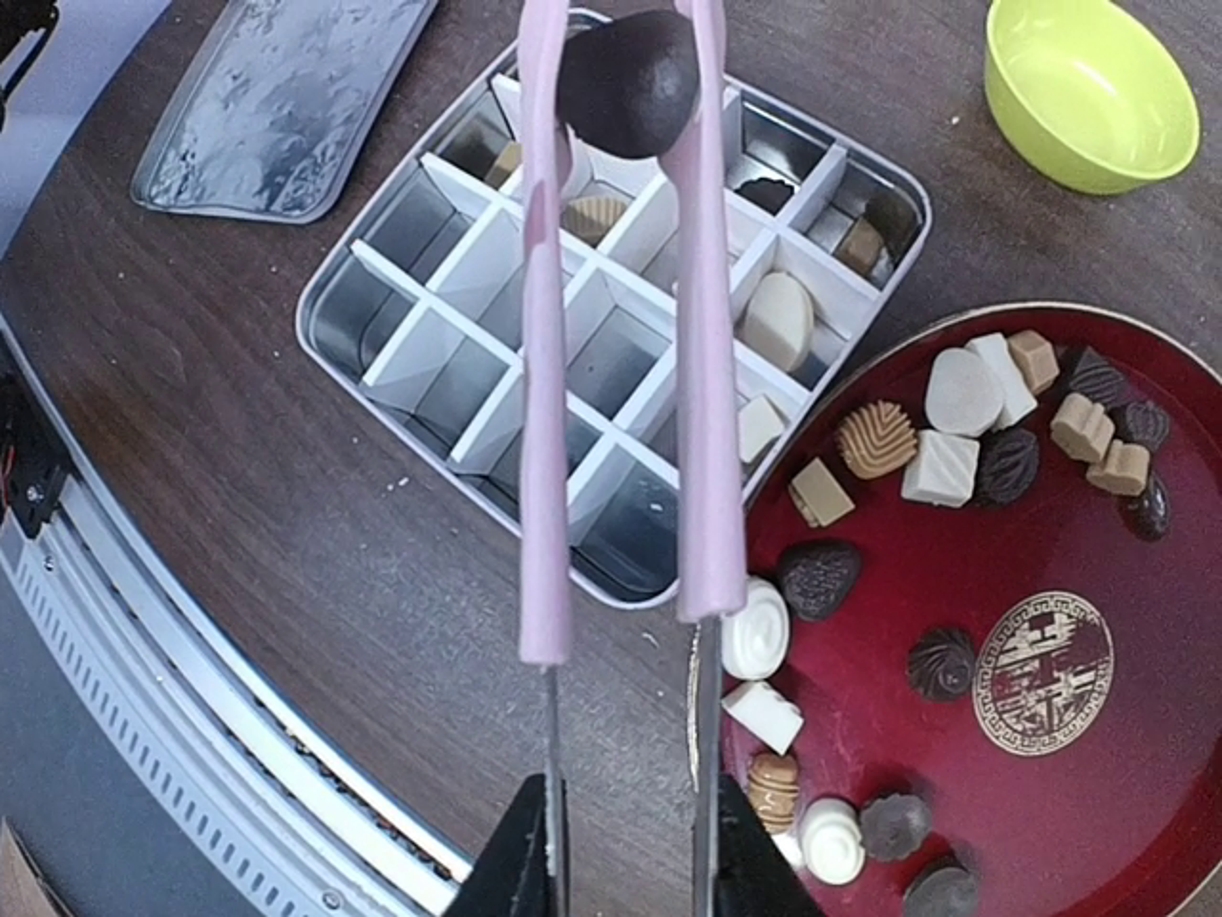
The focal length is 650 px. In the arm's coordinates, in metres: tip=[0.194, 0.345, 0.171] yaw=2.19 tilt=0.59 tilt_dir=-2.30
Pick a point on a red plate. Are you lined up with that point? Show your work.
Red plate: at (1100, 826)
Spot straight below the gripper: (690, 656)
Offset right in the image: about 0.191 m
Offset up in the image: about -0.099 m
Image right, in the arm's axes = (cos(yaw), sin(yaw)) = (cos(2.19), sin(2.19)) = (-0.580, 0.814)
Image up, in the arm's axes = (-sin(yaw), cos(yaw)) = (-0.814, -0.580)
Move = offset right * image right + offset up * image up = 0.191 * (-0.580, 0.814) + (-0.099) * (-0.814, -0.580) = (-0.030, 0.213) m
Target = tip + move = (0.194, 0.345) + (-0.030, 0.213) = (0.164, 0.558) m
Length of the move = sqrt((-0.030)^2 + 0.213^2) = 0.215 m
Lined up (within 0.02 m)? 0.215 >= 0.02, so no
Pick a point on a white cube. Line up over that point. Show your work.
White cube: at (940, 478)
Spot straight below the gripper: (690, 656)
Offset right in the image: about 0.097 m
Offset up in the image: about 0.064 m
Image right, in the arm's axes = (cos(yaw), sin(yaw)) = (cos(2.19), sin(2.19)) = (-0.580, 0.814)
Image up, in the arm's axes = (-sin(yaw), cos(yaw)) = (-0.814, -0.580)
Move = offset right * image right + offset up * image up = 0.097 * (-0.580, 0.814) + 0.064 * (-0.814, -0.580) = (-0.108, 0.042) m
Target = tip + move = (0.194, 0.345) + (-0.108, 0.042) = (0.086, 0.387) m
Length of the move = sqrt((-0.108)^2 + 0.042^2) = 0.116 m
Already lined up (within 0.02 m)? 0.116 >= 0.02, so no
